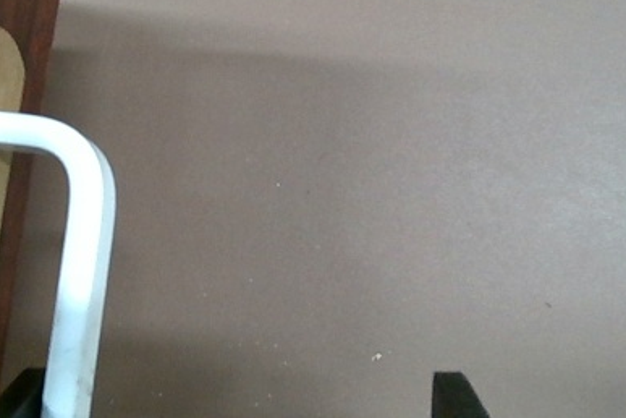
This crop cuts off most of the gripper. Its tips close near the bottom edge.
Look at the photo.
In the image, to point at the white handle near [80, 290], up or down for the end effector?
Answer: up
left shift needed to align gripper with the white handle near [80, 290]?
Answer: yes
